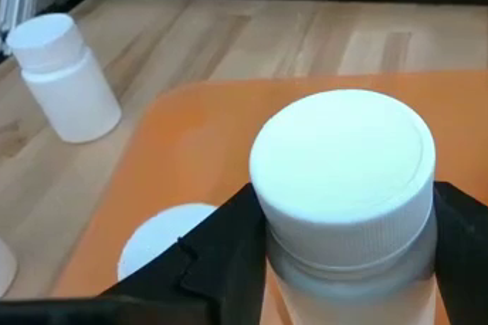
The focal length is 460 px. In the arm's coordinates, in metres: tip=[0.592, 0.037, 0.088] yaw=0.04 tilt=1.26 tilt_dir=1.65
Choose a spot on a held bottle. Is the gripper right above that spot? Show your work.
Held bottle: at (345, 230)
Spot straight below the gripper: (357, 207)
Offset right in the image ≈ -0.003 m
Offset up in the image ≈ -0.014 m
Image right, in the arm's axes = (cos(yaw), sin(yaw)) = (cos(0.04), sin(0.04)) = (0.999, 0.040)
Image up, in the arm's axes = (-sin(yaw), cos(yaw)) = (-0.040, 0.999)
Move = offset right × image right + offset up × image up = -0.003 × (0.999, 0.040) + (-0.014) × (-0.040, 0.999) = (-0.002, -0.014) m
Target = tip + move = (0.592, 0.037) + (-0.002, -0.014) = (0.590, 0.023) m
Distance to move = √((-0.002)² + (-0.014)²) = 0.014 m
Lined up (within 0.02 m)? 0.014 < 0.02, so yes
